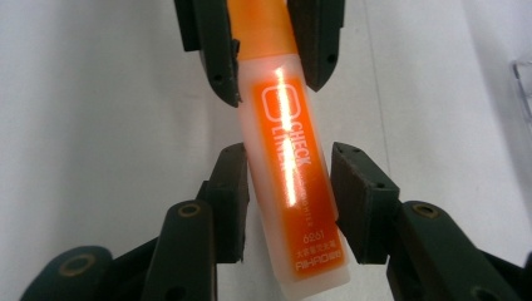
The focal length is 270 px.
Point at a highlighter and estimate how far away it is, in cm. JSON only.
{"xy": [281, 142], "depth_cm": 7.7}
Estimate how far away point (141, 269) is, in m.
0.062
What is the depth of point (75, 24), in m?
0.135
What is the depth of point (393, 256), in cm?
6.8
